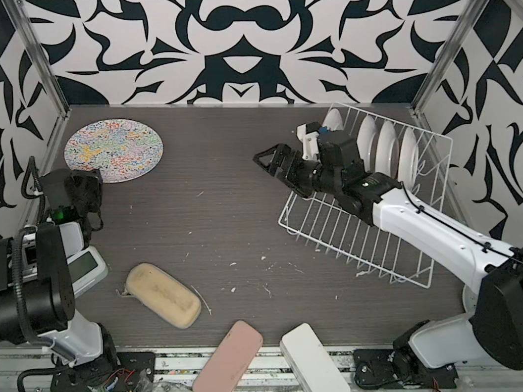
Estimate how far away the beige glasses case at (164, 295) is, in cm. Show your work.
True size ≈ 18.6 cm
Opposite edges: (128, 273), (200, 317)
Size in the image = sqrt((200 - 128)^2 + (317 - 273)^2) = 84 px
Focal length ≈ 380 px
Depth = focal length * true size / size in the image = 380 * 18.6 / 84 = 84.1 cm
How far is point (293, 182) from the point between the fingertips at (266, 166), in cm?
10.5
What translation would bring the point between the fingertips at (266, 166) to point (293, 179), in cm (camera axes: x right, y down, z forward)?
4.2, 2.1, -9.5
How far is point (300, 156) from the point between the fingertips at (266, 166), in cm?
10.7
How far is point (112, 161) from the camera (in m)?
0.987
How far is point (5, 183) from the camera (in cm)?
97.4
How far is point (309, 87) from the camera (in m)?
1.241
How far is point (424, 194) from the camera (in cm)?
95.1
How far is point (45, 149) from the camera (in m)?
1.198
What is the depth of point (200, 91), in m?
1.250
